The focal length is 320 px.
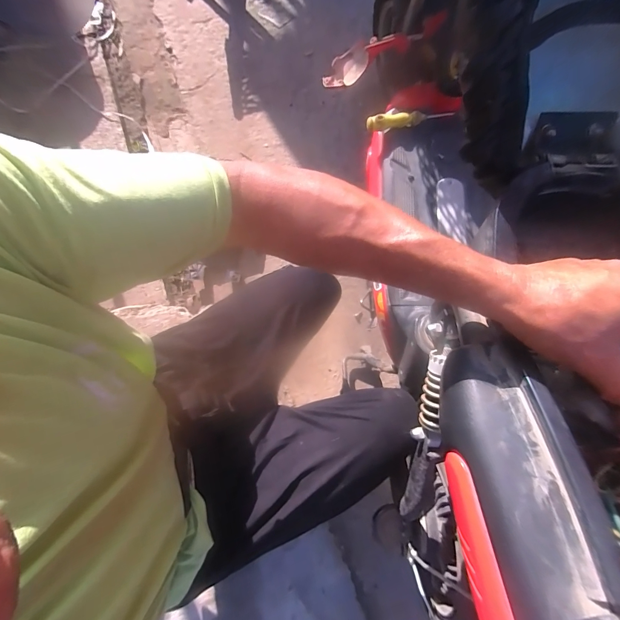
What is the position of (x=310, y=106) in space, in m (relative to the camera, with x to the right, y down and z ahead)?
(0.002, -0.712, 1.121)

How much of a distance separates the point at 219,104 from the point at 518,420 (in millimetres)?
1321

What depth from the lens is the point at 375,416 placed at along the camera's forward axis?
1.748ft

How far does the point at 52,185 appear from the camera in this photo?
19.6cm

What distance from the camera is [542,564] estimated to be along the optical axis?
0.196 metres

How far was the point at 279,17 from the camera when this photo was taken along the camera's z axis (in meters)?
1.250

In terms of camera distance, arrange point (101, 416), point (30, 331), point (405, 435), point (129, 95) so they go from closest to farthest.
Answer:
point (30, 331) → point (101, 416) → point (405, 435) → point (129, 95)

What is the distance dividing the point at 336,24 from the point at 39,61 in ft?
3.745

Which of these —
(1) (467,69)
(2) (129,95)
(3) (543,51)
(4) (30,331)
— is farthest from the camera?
(2) (129,95)

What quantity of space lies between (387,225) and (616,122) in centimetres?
29.8

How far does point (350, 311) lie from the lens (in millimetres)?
979

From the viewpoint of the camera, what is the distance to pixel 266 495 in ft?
1.543

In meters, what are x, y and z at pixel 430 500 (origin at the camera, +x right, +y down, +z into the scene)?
(0.216, 0.343, 0.576)

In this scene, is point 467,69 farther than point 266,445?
No

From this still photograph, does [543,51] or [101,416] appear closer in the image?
[101,416]

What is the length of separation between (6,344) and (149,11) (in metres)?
1.707

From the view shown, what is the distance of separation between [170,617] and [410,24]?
55.76 inches

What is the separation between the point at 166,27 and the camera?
1.254 m

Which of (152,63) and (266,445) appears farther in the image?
(152,63)

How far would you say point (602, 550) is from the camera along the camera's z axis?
0.186 metres

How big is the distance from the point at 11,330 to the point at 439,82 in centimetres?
82.7

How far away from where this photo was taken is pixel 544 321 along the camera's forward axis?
22.2 cm

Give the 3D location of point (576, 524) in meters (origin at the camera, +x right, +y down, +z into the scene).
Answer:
(0.166, 0.134, 0.200)
